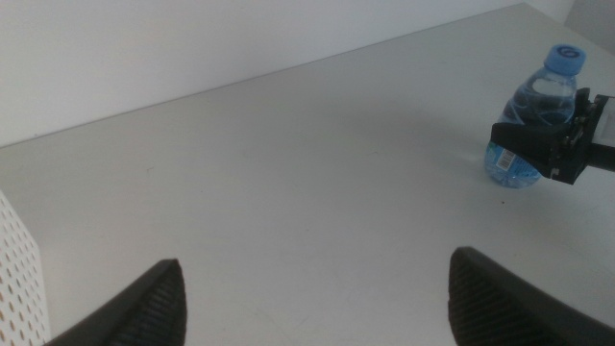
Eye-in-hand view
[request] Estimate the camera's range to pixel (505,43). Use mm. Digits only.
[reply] 714
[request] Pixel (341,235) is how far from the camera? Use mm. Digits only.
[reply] 468
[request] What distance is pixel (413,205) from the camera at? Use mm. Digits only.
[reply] 495
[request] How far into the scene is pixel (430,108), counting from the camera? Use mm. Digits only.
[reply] 609
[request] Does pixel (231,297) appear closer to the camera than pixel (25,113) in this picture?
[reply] Yes.
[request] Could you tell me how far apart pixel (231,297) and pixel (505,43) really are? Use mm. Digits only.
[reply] 595
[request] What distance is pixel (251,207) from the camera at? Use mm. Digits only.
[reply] 495
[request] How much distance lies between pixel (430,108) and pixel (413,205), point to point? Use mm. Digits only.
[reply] 178
